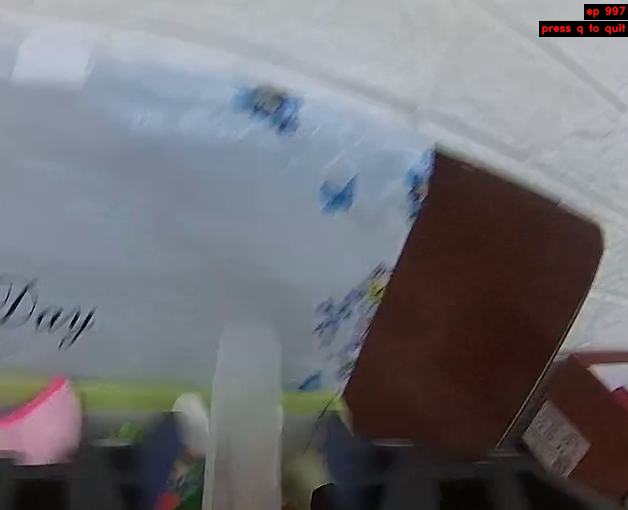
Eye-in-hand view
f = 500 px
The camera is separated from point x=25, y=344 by 206 mm.
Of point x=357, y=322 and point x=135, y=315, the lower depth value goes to point x=135, y=315.
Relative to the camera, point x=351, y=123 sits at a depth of 230 mm.
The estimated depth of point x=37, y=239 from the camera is 189 mm.
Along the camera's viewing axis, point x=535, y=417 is 450 mm out.
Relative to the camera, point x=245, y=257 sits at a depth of 234 mm.
